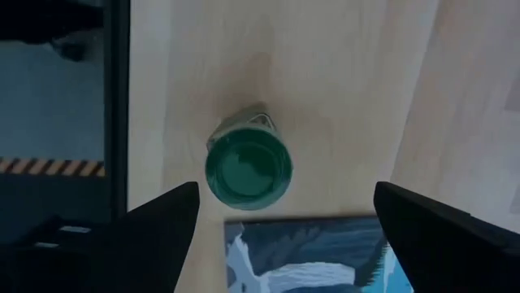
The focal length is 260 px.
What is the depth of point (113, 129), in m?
0.233
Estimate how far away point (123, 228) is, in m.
0.067
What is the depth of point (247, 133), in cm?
12.4
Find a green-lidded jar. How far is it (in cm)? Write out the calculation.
Position in the image: (248, 167)
Edges: (207, 182), (283, 143)
Size in pixels = √((283 − 207)² + (182 − 143)²) = 85 px
True size ≈ 4.1 cm
Depth = focal length × true size / size in pixels = 260 × 4.1 / 85 = 12.5 cm
